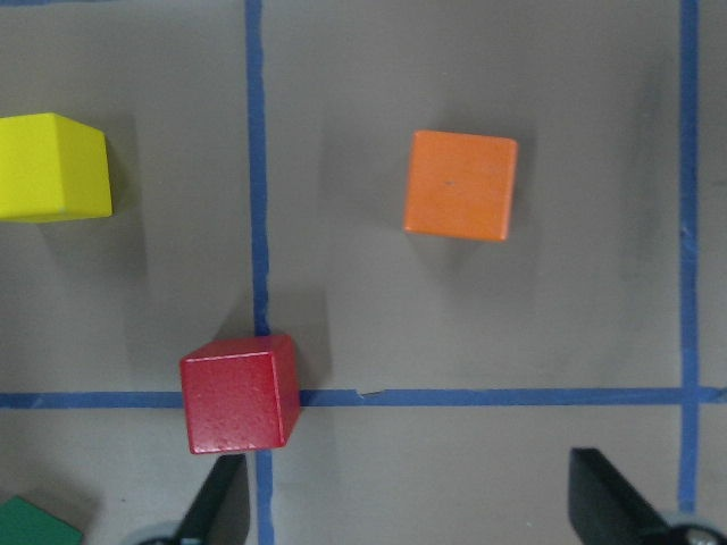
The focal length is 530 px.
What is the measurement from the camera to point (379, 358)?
0.307m

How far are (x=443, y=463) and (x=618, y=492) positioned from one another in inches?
7.88

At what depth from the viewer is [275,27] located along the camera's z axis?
0.980 ft

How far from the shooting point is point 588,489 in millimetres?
132

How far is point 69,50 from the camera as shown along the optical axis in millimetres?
303

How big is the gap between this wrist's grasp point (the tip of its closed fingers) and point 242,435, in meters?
0.130

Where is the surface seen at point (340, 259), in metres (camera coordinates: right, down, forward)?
(-0.015, -0.008, 0.305)

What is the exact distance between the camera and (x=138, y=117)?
0.303 metres

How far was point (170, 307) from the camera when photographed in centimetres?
31.1

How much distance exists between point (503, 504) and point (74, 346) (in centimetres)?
27.0

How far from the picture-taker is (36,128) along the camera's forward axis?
0.257m

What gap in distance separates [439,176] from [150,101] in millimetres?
174

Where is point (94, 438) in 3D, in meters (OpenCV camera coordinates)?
(-0.163, 0.100, 0.317)

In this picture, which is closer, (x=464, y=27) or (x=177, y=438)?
(x=464, y=27)

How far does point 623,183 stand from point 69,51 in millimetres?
324

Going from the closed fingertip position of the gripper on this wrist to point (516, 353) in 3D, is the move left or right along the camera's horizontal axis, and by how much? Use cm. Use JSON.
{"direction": "right", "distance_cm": 7.4}

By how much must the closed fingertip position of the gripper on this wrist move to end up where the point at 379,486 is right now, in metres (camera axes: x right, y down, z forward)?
(-0.003, 0.069, 0.151)

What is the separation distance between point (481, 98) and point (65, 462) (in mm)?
326

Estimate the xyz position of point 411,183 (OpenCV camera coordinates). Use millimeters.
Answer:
(22, -43, 253)

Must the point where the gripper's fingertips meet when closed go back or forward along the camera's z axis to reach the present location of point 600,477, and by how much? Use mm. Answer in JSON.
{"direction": "back", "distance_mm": 34}

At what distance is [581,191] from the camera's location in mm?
296

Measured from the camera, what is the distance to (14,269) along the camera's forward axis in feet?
1.025

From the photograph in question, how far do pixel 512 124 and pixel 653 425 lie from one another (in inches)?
7.45
